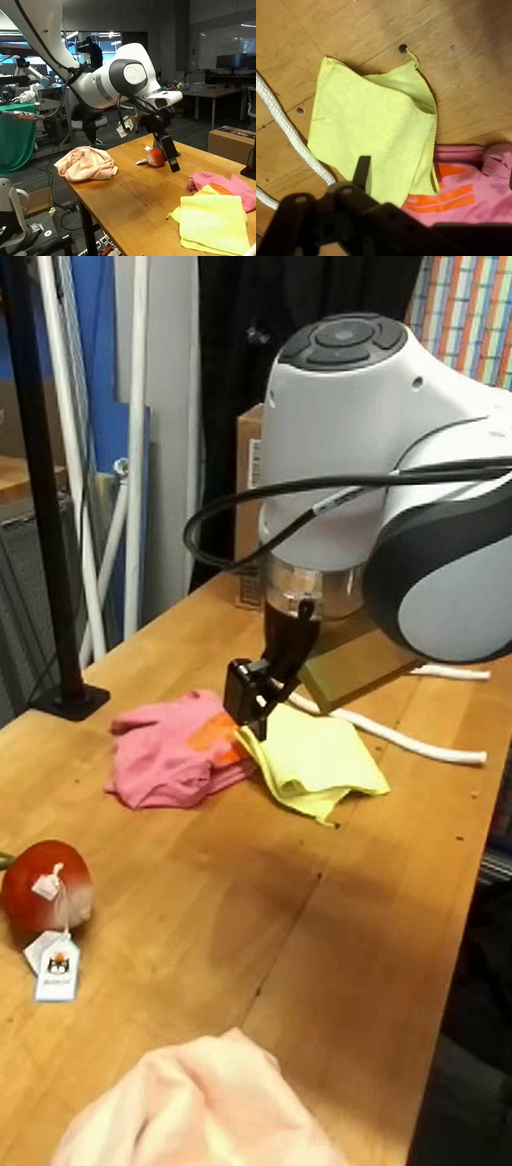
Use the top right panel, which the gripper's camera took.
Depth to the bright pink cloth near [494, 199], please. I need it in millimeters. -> It's roughly 312 mm from the lens.
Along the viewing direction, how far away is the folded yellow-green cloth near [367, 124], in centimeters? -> It's roughly 30.0 cm from the lens.
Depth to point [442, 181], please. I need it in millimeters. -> 303 mm or so.
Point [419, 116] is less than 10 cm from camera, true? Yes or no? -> no
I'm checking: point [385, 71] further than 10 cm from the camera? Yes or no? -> yes
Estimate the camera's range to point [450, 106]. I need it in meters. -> Roughly 0.293 m from the viewpoint.
